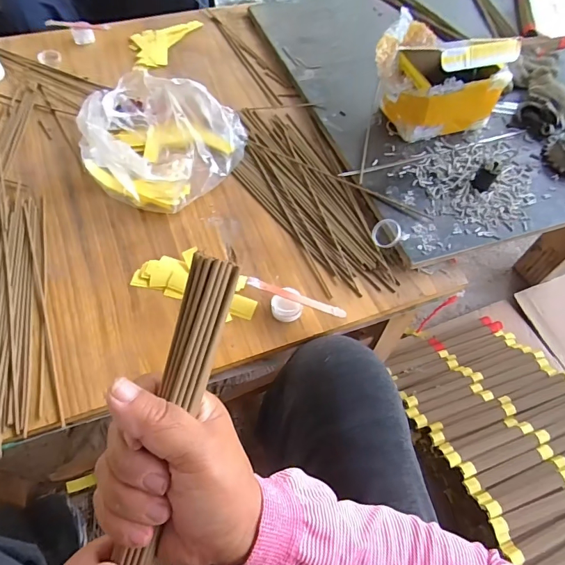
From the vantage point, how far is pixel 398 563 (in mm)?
241

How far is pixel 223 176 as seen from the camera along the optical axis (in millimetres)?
598

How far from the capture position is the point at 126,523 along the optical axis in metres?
0.194

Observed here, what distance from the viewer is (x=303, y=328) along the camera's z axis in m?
0.487

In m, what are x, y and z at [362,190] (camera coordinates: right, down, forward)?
(0.116, -0.132, 0.596)

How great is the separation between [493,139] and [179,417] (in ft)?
2.212

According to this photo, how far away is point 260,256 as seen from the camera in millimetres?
542

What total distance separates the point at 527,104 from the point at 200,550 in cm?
77.1

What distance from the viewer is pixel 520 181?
0.609 meters

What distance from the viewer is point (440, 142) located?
65.2 centimetres

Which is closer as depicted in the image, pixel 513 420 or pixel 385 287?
pixel 385 287

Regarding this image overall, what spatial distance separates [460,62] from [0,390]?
2.258ft

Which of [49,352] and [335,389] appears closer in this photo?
[335,389]

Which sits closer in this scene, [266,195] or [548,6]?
[266,195]

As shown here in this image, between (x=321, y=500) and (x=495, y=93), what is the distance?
2.072ft

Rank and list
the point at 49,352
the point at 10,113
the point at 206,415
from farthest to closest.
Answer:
the point at 10,113
the point at 49,352
the point at 206,415

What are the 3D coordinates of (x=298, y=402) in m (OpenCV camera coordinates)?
(0.018, 0.128, 0.430)

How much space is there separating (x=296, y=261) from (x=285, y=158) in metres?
0.192

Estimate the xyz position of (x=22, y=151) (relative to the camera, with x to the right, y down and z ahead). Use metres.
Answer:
(-0.389, -0.195, 0.619)

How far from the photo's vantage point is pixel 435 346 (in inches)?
35.70

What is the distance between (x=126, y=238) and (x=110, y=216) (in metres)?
0.047

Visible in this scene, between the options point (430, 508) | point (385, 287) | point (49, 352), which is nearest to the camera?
point (430, 508)

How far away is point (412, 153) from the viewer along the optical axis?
63.7 centimetres
